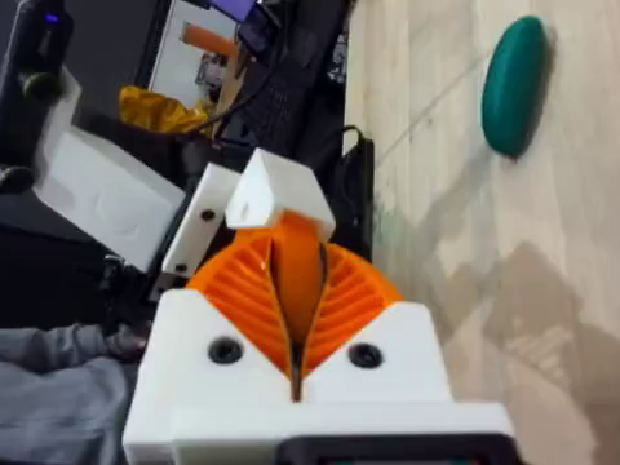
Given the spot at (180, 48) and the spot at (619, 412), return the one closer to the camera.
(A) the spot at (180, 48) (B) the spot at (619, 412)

B

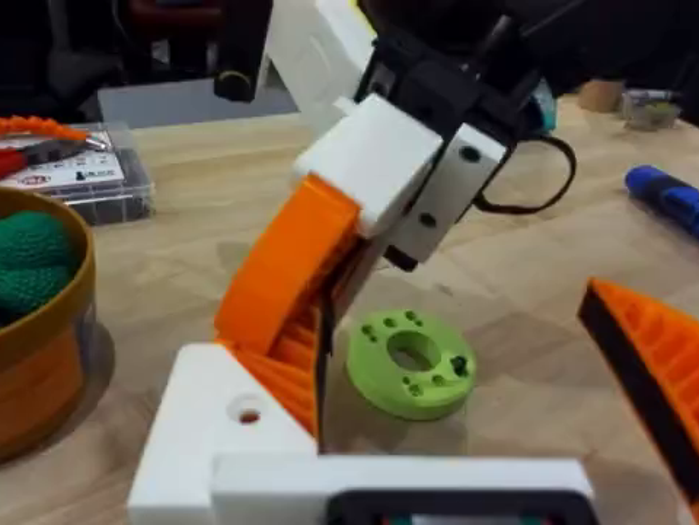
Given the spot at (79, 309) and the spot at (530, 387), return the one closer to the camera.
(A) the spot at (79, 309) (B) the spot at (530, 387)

A

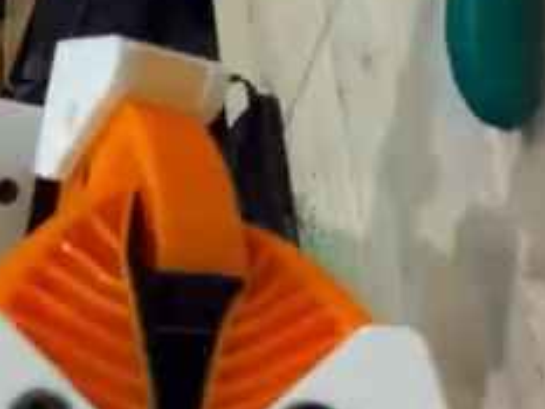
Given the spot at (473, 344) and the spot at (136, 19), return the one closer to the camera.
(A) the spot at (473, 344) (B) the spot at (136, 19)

A

